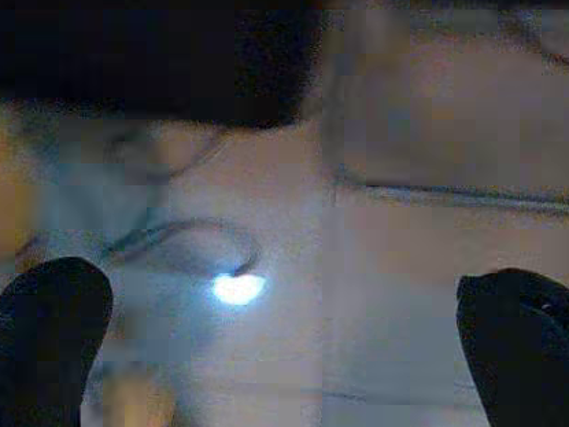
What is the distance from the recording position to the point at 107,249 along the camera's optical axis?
0.739 m

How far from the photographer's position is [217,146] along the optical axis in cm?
77.7

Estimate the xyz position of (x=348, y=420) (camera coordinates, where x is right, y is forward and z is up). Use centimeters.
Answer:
(7.6, 66.0, -24.7)

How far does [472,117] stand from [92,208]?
1.802ft

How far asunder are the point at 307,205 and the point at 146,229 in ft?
0.720

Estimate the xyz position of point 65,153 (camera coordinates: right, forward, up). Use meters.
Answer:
(-0.318, 0.795, 0.088)

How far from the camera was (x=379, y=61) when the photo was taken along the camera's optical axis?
833 mm

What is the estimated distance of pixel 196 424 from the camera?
65.6cm

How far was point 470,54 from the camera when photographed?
0.848 metres

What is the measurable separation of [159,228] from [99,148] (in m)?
0.156

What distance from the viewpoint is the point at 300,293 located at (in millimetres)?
705

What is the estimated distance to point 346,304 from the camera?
2.295ft

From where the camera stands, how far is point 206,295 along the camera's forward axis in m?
0.706

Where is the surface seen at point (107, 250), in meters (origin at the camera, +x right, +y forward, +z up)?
(-0.239, 0.738, -0.050)

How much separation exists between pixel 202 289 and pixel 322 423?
22.2 centimetres

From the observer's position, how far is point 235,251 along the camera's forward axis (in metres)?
0.724
